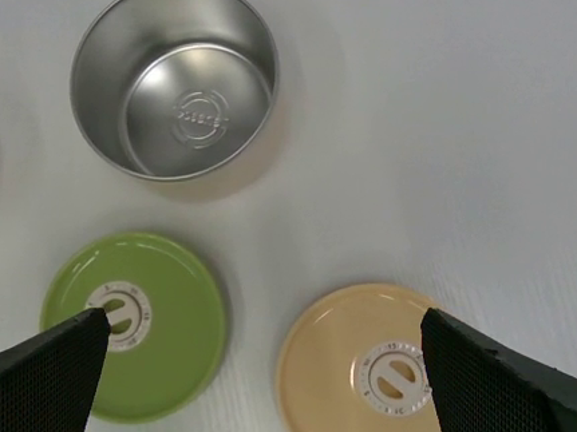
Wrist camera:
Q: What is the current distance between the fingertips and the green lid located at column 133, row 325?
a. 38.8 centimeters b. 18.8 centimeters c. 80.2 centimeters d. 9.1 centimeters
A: b
